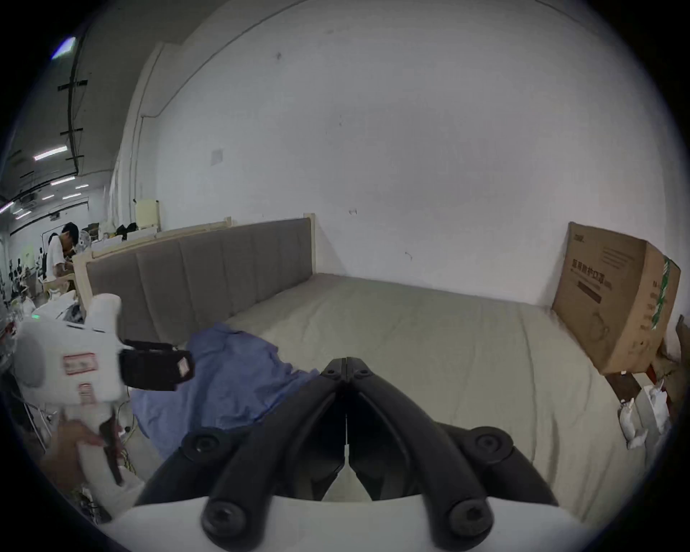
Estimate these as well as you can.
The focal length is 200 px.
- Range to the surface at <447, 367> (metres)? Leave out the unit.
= 0.482
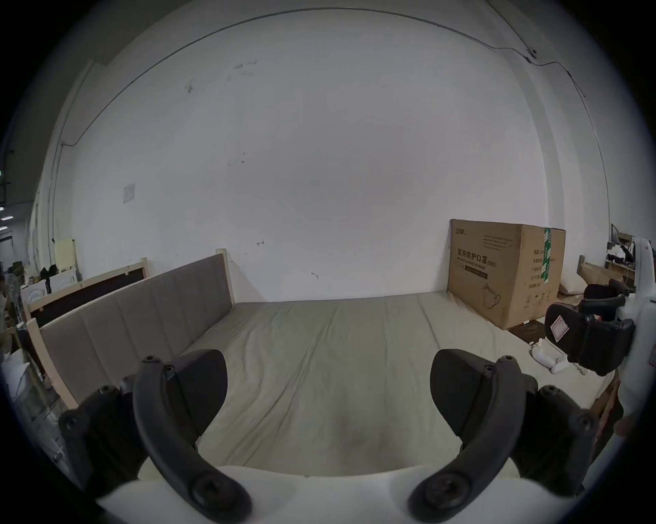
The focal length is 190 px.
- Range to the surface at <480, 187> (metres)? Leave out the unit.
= 1.058
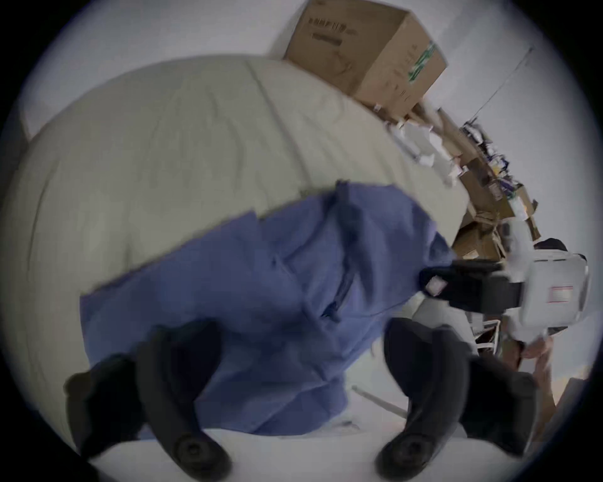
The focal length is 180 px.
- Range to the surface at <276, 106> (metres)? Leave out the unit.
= 0.274
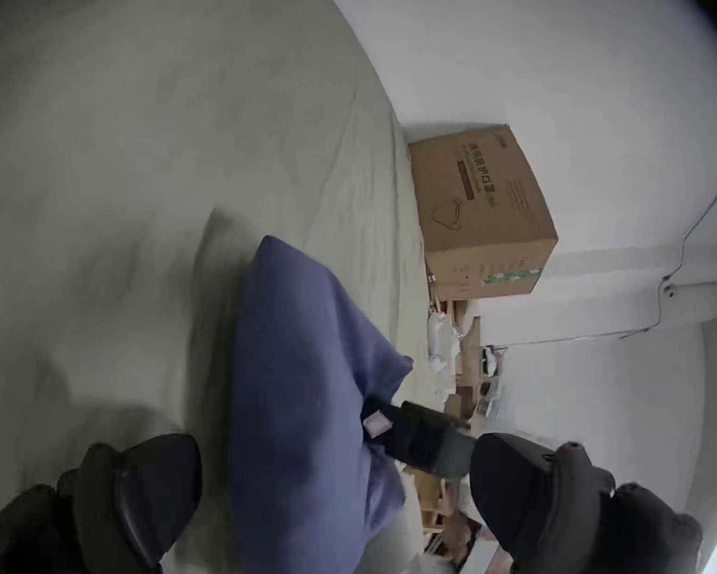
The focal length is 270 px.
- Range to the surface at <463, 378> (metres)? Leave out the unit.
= 1.727
